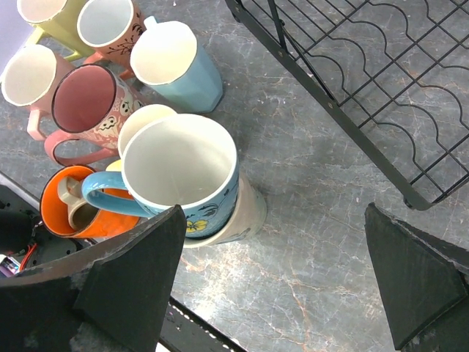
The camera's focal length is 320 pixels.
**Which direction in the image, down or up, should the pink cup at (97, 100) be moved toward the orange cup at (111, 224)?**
Down.

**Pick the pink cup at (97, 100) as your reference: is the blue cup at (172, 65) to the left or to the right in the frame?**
Right.

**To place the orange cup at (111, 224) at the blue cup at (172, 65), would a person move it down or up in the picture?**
Up.

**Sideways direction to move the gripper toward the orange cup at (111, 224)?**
Left.

